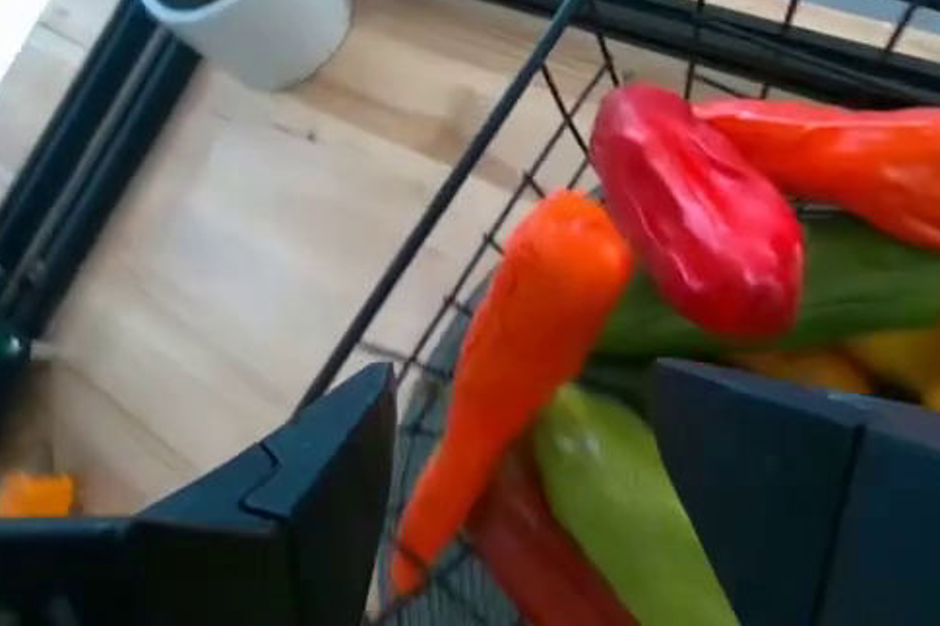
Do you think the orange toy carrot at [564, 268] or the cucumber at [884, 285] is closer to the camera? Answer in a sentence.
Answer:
In the depth comparison of the orange toy carrot at [564, 268] and the cucumber at [884, 285], the closer one is the orange toy carrot.
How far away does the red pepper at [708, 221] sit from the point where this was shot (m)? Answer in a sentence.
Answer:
The camera sees the red pepper at [708, 221] at a depth of 0.159 meters.
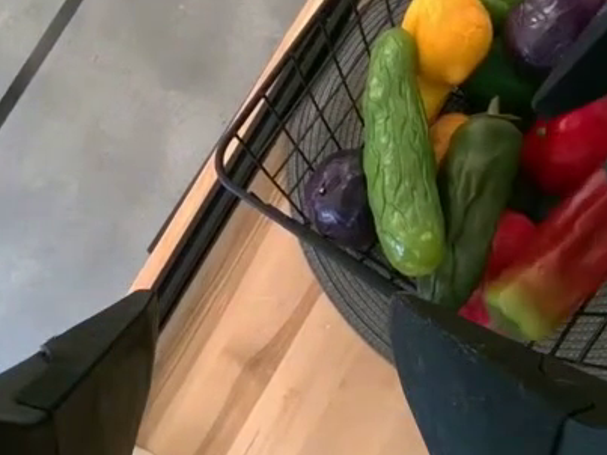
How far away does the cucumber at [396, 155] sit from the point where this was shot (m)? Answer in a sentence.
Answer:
The camera sees the cucumber at [396, 155] at a depth of 0.282 meters.
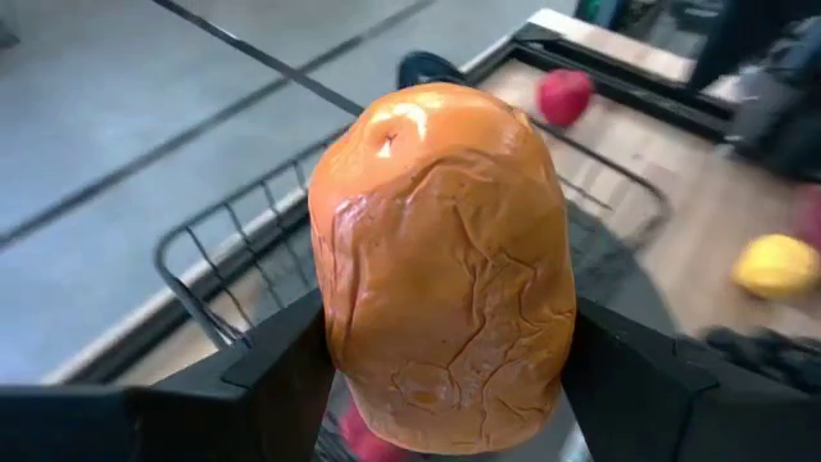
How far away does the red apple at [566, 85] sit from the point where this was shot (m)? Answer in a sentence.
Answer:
The camera sees the red apple at [566, 85] at a depth of 0.492 meters.
